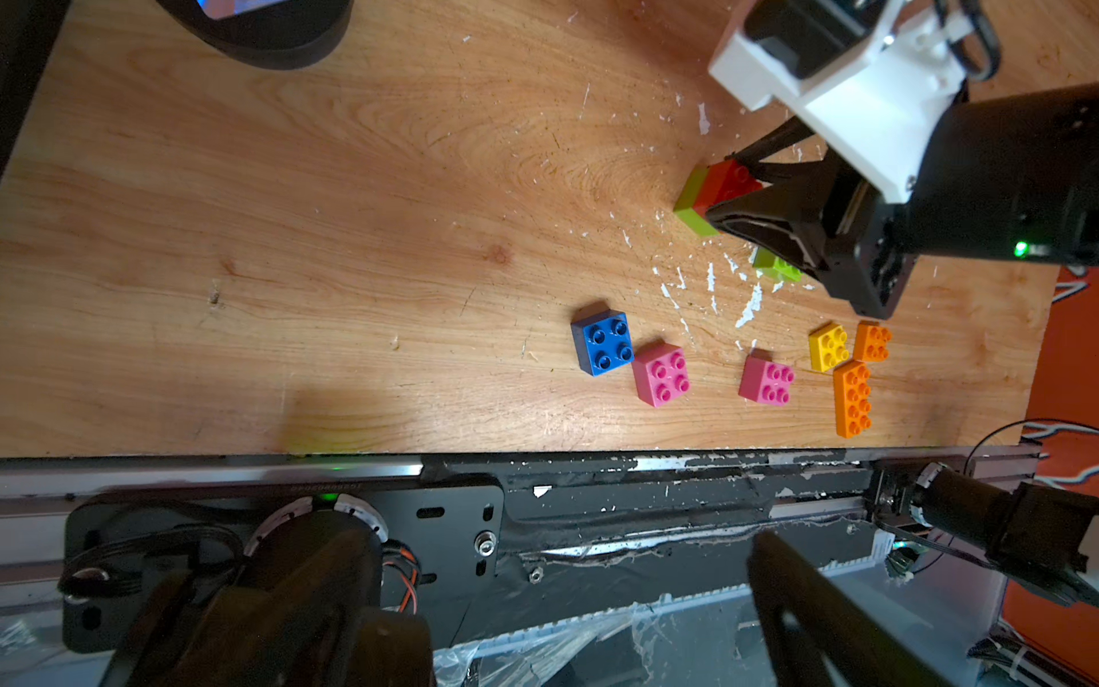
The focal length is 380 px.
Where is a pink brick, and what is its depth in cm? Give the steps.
Pixel: (661, 378)
Opposite edges: (635, 380), (686, 369)
Size in pixels = √((686 - 635)² + (380 - 369)²) = 52 px
Actual size ≈ 3.6 cm
Depth = focal length · actual size / size in pixels = 380 · 3.6 / 52 = 26.3 cm
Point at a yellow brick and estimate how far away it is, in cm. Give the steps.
Pixel: (830, 354)
Opposite edges: (827, 325), (830, 369)
Size in pixels = √((830 - 827)² + (369 - 325)²) = 44 px
Actual size ≈ 3.7 cm
Depth = focal length · actual size / size in pixels = 380 · 3.7 / 44 = 32.0 cm
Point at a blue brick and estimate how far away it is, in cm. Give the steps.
Pixel: (601, 332)
Opposite edges: (596, 314), (610, 370)
Size in pixels = √((610 - 596)² + (370 - 314)²) = 58 px
Actual size ≈ 3.4 cm
Depth = focal length · actual size / size in pixels = 380 · 3.4 / 58 = 22.3 cm
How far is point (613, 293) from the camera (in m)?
0.264
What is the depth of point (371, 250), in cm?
20.5
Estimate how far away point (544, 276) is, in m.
0.243
